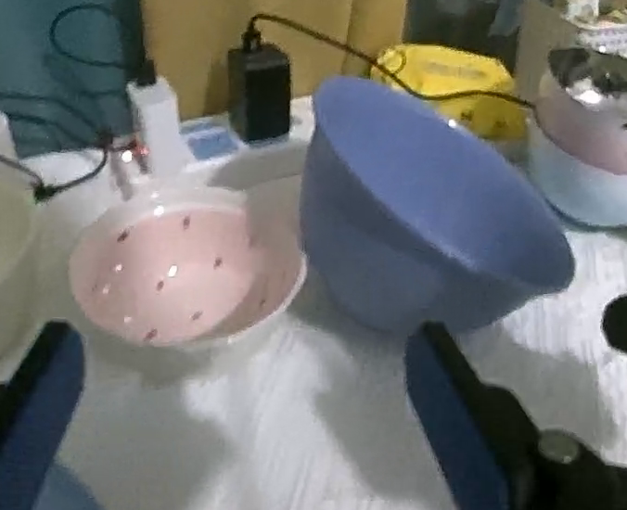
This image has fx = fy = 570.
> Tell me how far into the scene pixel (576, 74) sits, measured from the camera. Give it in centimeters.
Approx. 38.4 cm
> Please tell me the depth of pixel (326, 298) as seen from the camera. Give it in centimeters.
Approx. 35.3 cm
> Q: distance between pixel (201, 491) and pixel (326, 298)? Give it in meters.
Approx. 0.146 m
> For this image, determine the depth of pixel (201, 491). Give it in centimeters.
Approx. 25.2 cm
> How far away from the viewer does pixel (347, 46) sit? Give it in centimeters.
Approx. 46.0 cm
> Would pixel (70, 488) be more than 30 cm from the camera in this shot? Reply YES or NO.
NO
